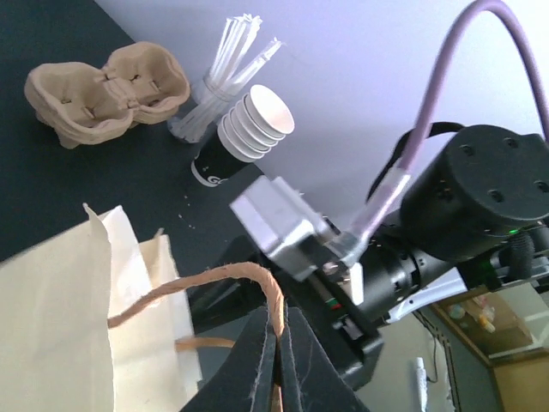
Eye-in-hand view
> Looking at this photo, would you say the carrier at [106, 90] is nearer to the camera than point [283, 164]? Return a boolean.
True
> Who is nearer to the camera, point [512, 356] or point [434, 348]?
Point [434, 348].
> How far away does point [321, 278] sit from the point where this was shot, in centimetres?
19.6 cm.
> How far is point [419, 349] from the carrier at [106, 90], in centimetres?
85.9 cm.
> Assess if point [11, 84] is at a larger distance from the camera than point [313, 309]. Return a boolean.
True
